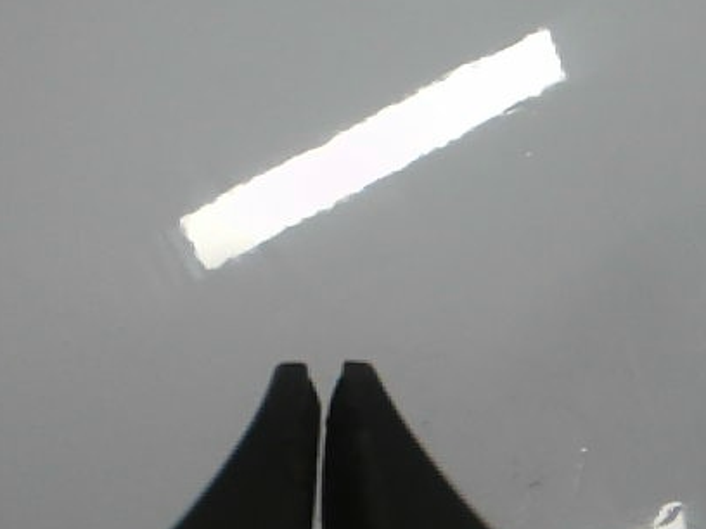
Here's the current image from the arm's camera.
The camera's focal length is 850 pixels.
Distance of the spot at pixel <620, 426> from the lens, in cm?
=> 35.7 centimetres from the camera.
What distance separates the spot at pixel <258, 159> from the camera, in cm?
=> Maybe 39.5 centimetres.
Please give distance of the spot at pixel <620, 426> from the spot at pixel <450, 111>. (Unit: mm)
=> Straight line: 159 millimetres.
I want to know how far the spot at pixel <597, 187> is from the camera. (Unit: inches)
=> Roughly 15.6 inches from the viewpoint.
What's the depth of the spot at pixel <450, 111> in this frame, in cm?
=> The camera is 40.8 centimetres from the spot at pixel <450, 111>.
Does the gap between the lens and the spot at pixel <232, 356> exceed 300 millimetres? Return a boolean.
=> true
